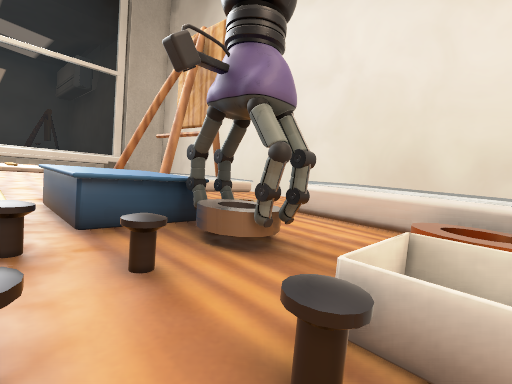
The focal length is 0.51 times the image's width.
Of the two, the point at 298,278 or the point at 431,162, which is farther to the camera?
the point at 431,162

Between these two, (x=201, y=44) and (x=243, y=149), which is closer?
(x=201, y=44)

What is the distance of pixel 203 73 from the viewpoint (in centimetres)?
117.0

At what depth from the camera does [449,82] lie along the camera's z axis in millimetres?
1181

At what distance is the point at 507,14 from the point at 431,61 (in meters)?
0.272

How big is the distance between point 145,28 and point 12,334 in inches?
128.29

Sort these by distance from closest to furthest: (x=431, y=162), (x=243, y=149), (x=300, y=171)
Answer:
(x=300, y=171) < (x=431, y=162) < (x=243, y=149)

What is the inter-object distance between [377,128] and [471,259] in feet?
4.480

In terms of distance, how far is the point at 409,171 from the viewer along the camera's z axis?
1.287m

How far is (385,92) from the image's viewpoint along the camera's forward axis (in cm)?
136.5

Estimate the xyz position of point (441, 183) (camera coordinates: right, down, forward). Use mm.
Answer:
(825, -38, 1199)

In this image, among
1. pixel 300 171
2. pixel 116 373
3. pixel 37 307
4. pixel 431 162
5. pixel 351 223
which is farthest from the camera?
pixel 431 162

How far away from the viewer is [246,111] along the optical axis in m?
0.253

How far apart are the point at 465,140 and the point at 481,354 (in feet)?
4.466

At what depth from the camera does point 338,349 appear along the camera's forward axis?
78 mm

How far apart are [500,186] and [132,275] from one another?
4.520ft

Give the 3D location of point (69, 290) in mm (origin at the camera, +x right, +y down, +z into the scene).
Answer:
(-96, 51, 139)

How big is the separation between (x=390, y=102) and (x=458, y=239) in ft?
4.341

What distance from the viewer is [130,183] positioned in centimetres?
28.2

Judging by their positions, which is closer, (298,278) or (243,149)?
(298,278)

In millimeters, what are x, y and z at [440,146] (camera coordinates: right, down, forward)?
(823, -203, 1202)

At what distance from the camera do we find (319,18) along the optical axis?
1.629 m

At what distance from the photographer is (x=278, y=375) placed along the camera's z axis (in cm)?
9.3
